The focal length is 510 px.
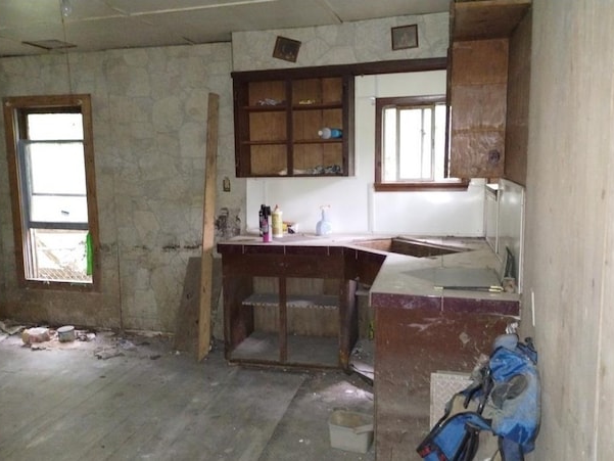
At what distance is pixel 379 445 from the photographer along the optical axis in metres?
2.39

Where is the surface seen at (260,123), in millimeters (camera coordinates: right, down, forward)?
(-379, -865, 4085)

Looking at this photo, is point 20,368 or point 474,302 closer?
point 474,302

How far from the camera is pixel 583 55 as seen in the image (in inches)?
45.4

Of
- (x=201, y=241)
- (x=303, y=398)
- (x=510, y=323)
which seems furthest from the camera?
(x=201, y=241)

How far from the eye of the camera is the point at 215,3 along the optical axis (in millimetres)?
3236

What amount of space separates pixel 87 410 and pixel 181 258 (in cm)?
158

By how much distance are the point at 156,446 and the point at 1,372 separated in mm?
1796

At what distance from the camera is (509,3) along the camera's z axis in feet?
6.33

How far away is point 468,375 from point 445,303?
326mm

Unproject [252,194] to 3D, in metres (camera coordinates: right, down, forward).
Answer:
(-0.44, -0.29, 4.14)

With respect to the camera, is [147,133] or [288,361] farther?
[147,133]

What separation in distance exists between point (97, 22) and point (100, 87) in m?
0.92

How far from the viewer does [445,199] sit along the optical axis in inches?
148

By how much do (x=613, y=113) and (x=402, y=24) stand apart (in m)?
2.95

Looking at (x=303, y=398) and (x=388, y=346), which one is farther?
(x=303, y=398)

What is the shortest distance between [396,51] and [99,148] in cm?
269

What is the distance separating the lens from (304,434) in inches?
113

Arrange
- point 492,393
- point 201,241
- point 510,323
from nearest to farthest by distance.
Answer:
point 492,393, point 510,323, point 201,241

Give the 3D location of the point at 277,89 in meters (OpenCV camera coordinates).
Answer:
(-0.23, -1.11, 4.00)

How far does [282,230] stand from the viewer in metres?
3.89

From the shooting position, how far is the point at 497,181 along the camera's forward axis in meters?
3.19

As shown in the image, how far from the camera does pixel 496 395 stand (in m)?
1.47
